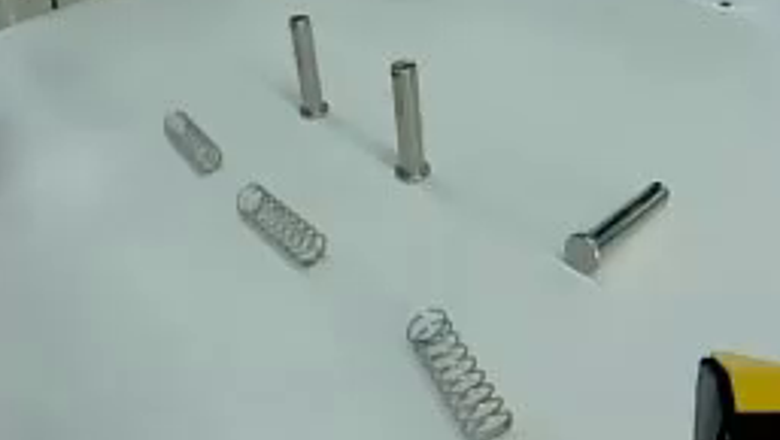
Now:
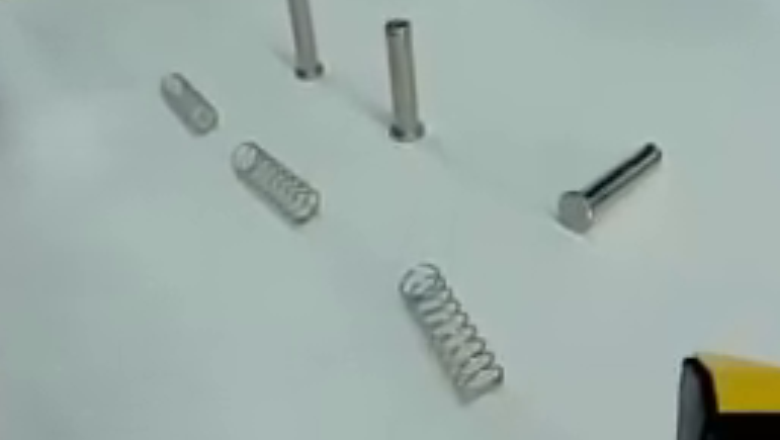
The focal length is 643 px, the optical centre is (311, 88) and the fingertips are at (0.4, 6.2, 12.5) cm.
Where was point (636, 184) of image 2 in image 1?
[643, 223]
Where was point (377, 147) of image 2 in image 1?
[383, 187]
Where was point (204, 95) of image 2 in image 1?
[208, 134]
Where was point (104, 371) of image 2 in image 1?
[106, 406]
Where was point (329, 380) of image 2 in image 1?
[336, 424]
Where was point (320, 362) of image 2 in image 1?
[327, 406]
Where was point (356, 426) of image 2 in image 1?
out of view
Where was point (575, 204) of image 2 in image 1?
[582, 246]
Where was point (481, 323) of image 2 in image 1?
[488, 368]
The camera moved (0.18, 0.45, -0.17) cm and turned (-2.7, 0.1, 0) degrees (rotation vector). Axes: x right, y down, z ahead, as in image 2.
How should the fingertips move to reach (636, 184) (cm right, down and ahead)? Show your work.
Same point in image 1: (643, 223)
Lens distortion: too large to triangulate
Estimated depth ≈ 24.8 cm
Right of the camera ≈ 13.9 cm
Down from the camera ≈ 4.1 cm
Offset = (right, down, depth) − fingertips = (13.9, 4.1, 24.8) − (0.4, 6.2, 12.5) = (13.5, -2.1, 12.3) cm
Is that point where the fingertips would close? no
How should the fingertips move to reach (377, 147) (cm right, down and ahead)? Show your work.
Same point in image 1: (383, 187)
Lens distortion: small
Without the rotation = (383, 187) rotated by (2.7, -0.1, 0) degrees = (381, 156)
Disparity in y = 156 − 147 = 9 px, too small to triangulate
Estimated depth ≈ 30.2 cm
Right of the camera = (x − centre x) × depth / focal length = (377 − 311) × 30.2 / 643 = 3.1 cm
Down from the camera = (y − centre y) × depth / focal length = (147 − 88) × 30.2 / 643 = 2.8 cm
Offset = (right, down, depth) − fingertips = (3.1, 2.8, 30.2) − (0.4, 6.2, 12.5) = (2.7, -3.4, 17.7) cm
Is that point where the fingertips would close? no
